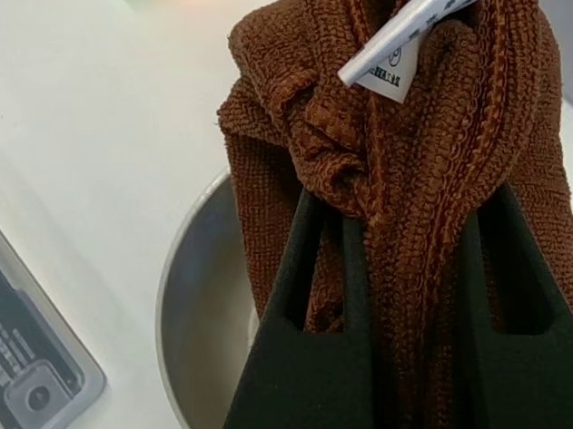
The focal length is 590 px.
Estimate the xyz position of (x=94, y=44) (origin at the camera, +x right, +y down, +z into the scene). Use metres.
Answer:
(-0.095, -0.085, 0.300)

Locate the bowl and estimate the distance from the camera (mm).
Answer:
(205, 326), 191 mm

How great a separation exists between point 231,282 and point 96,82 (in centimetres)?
14.6

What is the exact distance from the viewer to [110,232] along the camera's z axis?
0.260 m

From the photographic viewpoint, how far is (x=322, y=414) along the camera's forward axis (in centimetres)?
7.5

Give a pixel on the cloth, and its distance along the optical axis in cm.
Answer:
(413, 71), 10.2 cm

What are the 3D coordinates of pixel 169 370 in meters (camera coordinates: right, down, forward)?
(-0.032, 0.043, 0.171)

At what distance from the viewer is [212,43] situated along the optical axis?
292mm

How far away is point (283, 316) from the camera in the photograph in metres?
0.089

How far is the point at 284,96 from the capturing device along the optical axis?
0.110m

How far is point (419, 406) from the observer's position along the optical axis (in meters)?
0.097

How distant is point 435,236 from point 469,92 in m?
0.026

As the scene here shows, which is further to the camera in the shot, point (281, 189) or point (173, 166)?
point (173, 166)

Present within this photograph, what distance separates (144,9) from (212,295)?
179 millimetres

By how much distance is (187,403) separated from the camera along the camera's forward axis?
0.559 ft

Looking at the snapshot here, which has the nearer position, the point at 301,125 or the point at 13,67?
the point at 301,125

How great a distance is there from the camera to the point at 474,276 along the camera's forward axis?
0.294 ft

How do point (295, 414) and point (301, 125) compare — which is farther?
point (301, 125)

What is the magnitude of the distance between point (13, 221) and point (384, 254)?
21.5cm
